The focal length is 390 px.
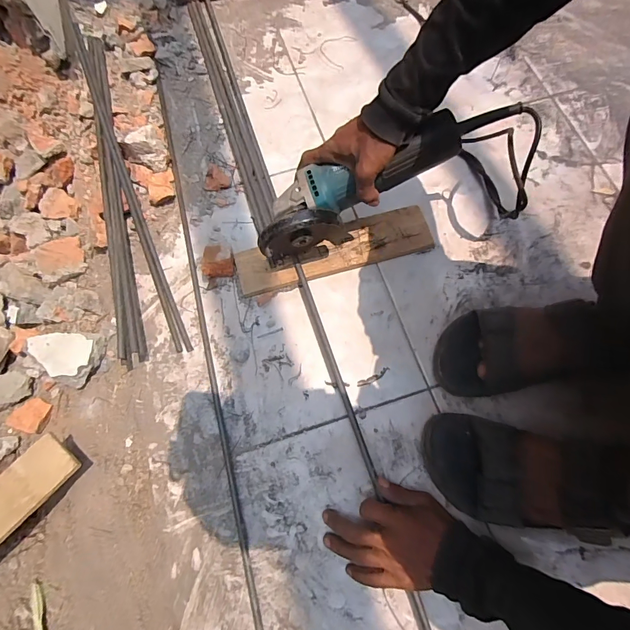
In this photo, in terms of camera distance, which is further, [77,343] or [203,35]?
[203,35]

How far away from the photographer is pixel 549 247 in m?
0.57

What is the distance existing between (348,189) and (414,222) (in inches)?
6.12

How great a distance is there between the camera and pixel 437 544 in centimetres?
40.9

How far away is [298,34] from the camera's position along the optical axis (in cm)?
72.9

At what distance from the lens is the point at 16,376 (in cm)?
55.4

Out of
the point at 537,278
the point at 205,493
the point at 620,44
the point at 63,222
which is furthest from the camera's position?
the point at 620,44

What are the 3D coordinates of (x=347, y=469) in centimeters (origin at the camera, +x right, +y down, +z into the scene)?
(4.0, 19.2, 48.2)

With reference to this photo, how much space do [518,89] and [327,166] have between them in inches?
17.26

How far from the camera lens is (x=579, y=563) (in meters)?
0.44

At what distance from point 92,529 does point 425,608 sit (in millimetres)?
400

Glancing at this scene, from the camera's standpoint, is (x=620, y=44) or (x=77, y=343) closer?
(x=77, y=343)

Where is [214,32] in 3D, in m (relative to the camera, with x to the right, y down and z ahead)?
(-0.190, -0.533, 0.734)

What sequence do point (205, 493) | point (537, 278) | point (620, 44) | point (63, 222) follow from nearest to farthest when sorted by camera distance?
1. point (205, 493)
2. point (537, 278)
3. point (63, 222)
4. point (620, 44)

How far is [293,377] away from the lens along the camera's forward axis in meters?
0.52

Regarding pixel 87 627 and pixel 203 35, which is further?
pixel 203 35

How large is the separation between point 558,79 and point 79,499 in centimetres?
98.4

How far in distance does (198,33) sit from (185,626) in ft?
3.06

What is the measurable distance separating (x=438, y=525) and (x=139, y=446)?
1.221ft

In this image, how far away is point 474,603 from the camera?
393 millimetres

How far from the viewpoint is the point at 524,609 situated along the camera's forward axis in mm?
355

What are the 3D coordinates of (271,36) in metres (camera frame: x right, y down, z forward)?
(-0.081, -0.525, 0.733)

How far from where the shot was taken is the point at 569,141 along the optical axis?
2.072 ft
